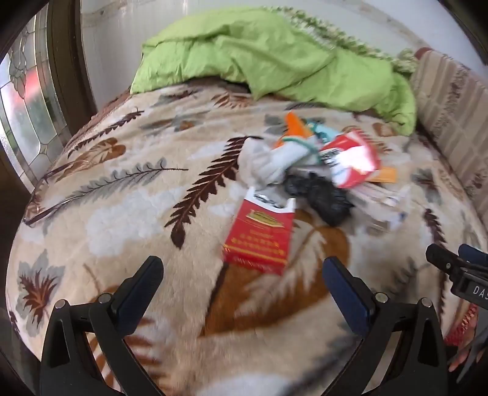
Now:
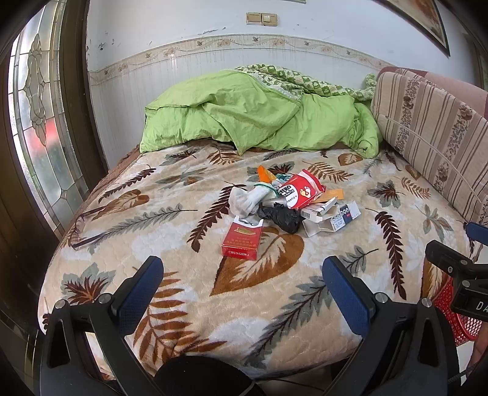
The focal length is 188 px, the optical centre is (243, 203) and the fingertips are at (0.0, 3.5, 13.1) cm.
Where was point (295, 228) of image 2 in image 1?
[341, 219]
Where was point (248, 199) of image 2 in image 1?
[272, 161]
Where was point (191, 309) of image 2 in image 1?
[167, 355]
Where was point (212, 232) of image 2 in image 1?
[207, 211]
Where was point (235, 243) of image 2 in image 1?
[247, 243]
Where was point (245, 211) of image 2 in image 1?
[265, 180]
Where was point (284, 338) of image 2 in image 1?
out of view
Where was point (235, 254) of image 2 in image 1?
[247, 264]
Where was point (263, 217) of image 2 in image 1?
[294, 193]
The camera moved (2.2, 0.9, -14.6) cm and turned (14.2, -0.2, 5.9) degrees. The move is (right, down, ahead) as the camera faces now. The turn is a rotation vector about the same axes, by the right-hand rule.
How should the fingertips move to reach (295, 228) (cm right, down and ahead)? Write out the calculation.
In image 1: (341, 219)
Lens distortion: too large to triangulate
Depth ≈ 33.2 cm
Right of the camera ≈ 9.4 cm
Down from the camera ≈ 4.5 cm
Offset = (right, down, depth) − fingertips = (9.4, 4.5, 33.2) − (0.0, 3.5, 13.1) = (9.4, 1.0, 20.1) cm
Between the fingers? no
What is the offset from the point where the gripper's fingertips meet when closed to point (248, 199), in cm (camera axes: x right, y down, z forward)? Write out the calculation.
In image 1: (272, 161)
Lens distortion: small
Without the rotation = (272, 161) rotated by (-14.2, 0.2, -5.9) degrees = (270, 205)
Disparity in x = 270 − 248 = 22 px
Pixels from centre = 270 − 243 = 27 px
Depth = (focal length × move right − pixels from centre × move ahead) / disparity = (188 × 2.2 − 27 × (-14.6)) / 22 = (413.6 − (-394.2)) / 22 = 807.8 / 22 = 36.7 cm
Right of the camera = (x − centre x) × depth / focal length = (248 − 243) × 36.7 / 188 = 1.0 cm
Down from the camera = (y − centre y) × depth / focal length = (199 − 203) × 36.7 / 188 = -0.8 cm
Offset = (right, down, depth) − fingertips = (1.0, -0.8, 36.7) − (0.0, 3.5, 13.1) = (1.0, -4.3, 23.6) cm
Between the fingers? no
